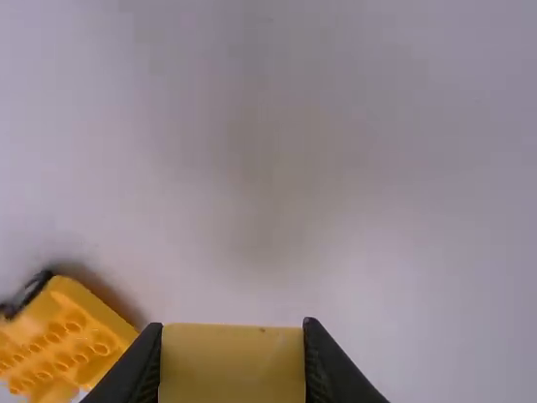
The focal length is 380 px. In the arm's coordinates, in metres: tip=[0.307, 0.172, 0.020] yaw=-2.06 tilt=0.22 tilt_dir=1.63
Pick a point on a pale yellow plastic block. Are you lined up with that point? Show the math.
Pale yellow plastic block: at (230, 378)
Where the gripper would land: (230, 342)
Error right in the picture ≈ 0.003 m
Error up in the picture ≈ 0.006 m (measured parallel to the ground, though from here the point appears below the landing spot)
Picture right, in the arm's axes = (cos(yaw), sin(yaw)) = (cos(-2.06), sin(-2.06)) = (-0.470, -0.883)
Picture up, in the arm's axes = (-sin(yaw), cos(yaw)) = (0.883, -0.470)
Move = error right * picture right + error up * picture up = 0.003 * (-0.470, -0.883) + 0.006 * (0.883, -0.470) = (0.004, -0.005) m
New position = tip + move = (0.307, 0.172) + (0.004, -0.005) = (0.311, 0.167) m
Distance to move = sqrt(0.004^2 + (-0.005)^2) = 0.006 m
Lined up (within 0.02 m)? 0.006 < 0.02, so yes
